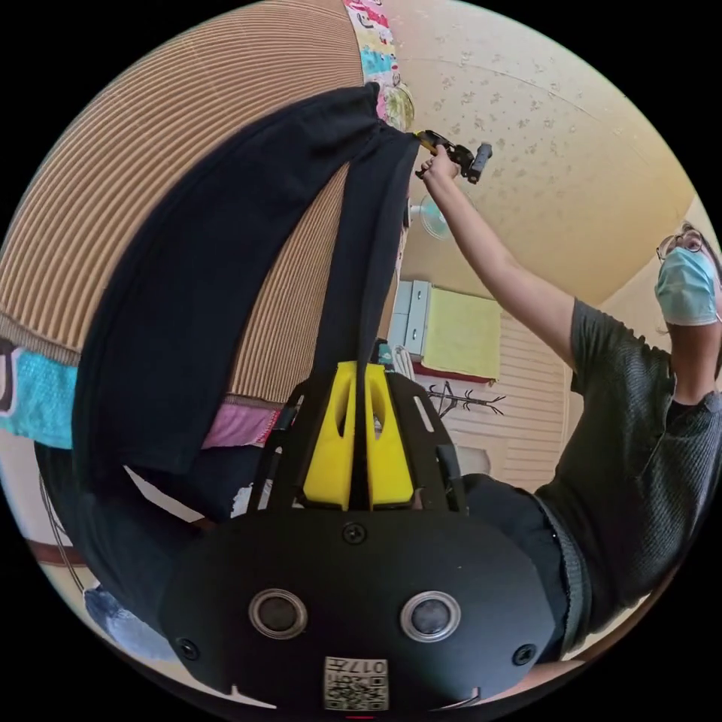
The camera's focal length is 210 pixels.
What distance separates the point at (271, 406) from the camera?
Answer:
About 0.270 m
Range to the point at (262, 383)?
Answer:
About 0.234 m
From the point at (262, 383), how far is the point at (271, 406)?
Answer:
About 0.050 m
